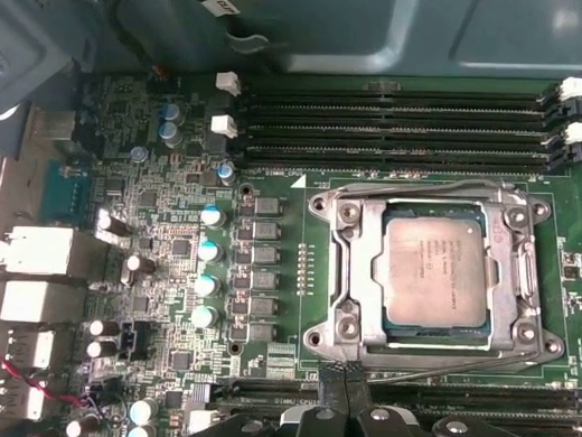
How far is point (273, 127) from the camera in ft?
0.656

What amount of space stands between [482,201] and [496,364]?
66 mm

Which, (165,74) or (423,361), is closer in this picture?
(423,361)

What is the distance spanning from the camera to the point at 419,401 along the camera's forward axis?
0.548 ft

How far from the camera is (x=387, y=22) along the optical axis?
0.574 feet

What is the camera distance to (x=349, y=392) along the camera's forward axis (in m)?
0.130

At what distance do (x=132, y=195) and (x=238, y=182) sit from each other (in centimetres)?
4.7

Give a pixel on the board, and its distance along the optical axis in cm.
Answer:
[184, 164], 20.0 cm

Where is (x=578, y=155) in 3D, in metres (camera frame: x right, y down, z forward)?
(0.114, -0.025, 0.170)

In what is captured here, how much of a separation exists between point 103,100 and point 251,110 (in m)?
0.072

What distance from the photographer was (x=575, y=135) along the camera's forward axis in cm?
17.2

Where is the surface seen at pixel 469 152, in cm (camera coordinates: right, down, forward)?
(7.9, -2.9, 19.1)

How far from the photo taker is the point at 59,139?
0.593ft

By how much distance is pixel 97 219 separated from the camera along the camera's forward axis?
7.72 inches

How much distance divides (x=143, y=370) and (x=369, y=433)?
111mm

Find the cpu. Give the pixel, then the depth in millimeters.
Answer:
(435,265), 174 millimeters

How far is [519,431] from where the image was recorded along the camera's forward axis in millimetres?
160

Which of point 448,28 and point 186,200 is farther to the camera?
point 186,200
